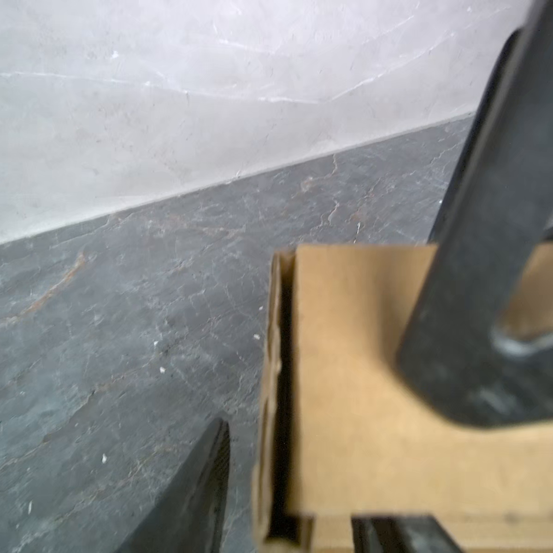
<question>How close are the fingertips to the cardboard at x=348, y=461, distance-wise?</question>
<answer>roughly 42 millimetres</answer>
